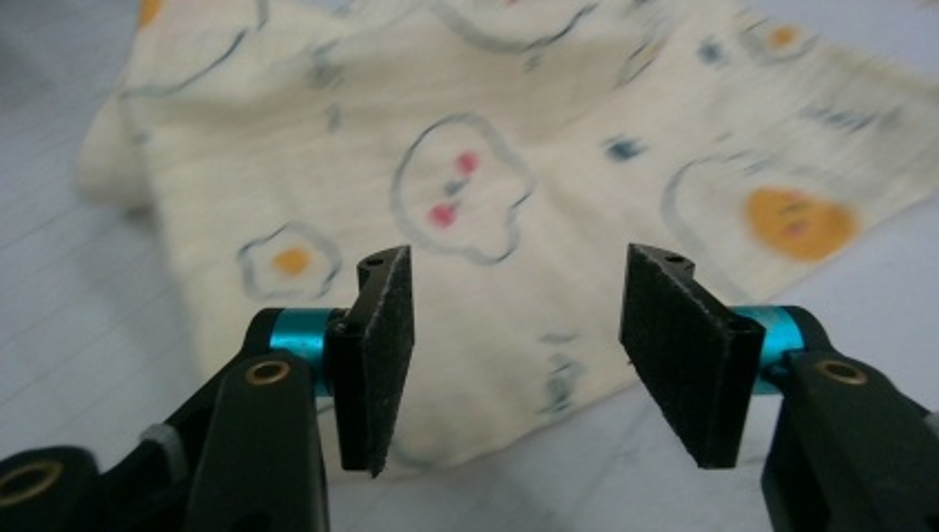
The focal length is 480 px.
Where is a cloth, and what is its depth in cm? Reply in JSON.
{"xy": [517, 136], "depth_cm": 19.7}
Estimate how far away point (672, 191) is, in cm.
18.0
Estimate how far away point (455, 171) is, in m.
0.186
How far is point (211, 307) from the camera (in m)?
0.150
